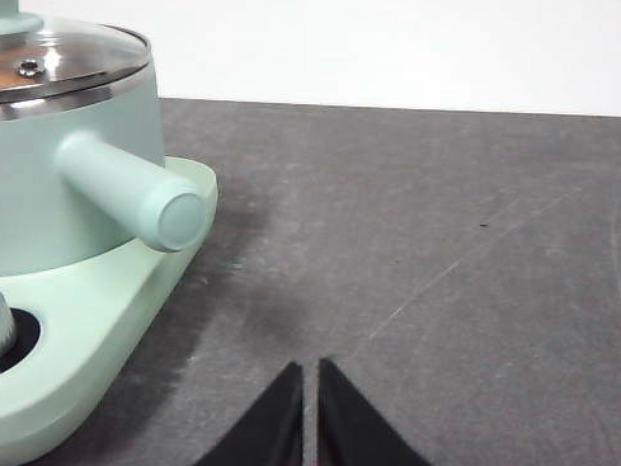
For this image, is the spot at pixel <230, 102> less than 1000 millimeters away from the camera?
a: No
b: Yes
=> b
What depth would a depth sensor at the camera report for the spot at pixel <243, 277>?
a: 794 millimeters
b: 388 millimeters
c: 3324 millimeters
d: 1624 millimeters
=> b
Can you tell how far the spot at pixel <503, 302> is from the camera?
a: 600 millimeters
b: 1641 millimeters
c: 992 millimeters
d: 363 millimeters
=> d
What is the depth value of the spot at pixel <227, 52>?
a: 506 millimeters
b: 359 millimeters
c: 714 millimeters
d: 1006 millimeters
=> c
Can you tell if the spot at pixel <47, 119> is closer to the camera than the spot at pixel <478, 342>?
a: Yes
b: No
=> a
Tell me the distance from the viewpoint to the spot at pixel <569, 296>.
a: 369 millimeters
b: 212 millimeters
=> a
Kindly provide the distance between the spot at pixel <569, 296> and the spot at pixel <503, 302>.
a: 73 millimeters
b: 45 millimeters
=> b
